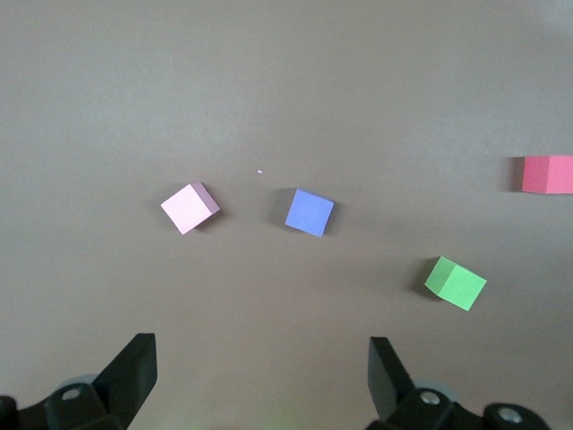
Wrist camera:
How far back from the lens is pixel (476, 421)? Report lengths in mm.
The camera is 101 millimetres from pixel (476, 421).
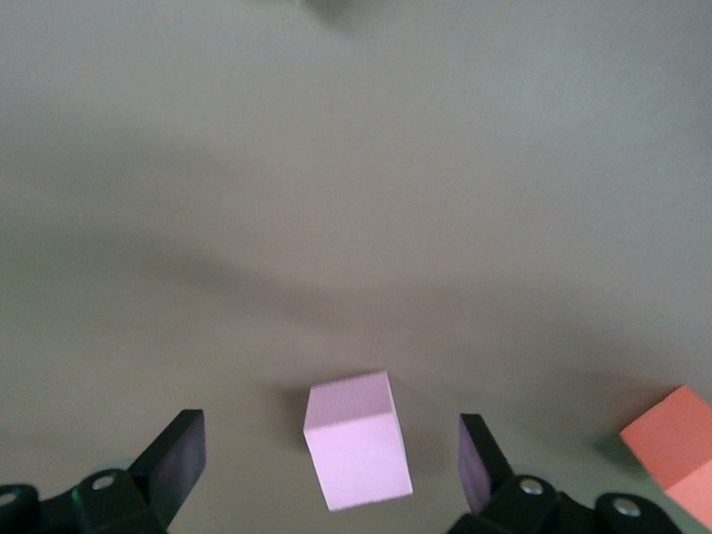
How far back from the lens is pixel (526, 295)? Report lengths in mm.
The camera is 312 millimetres from pixel (526, 295).
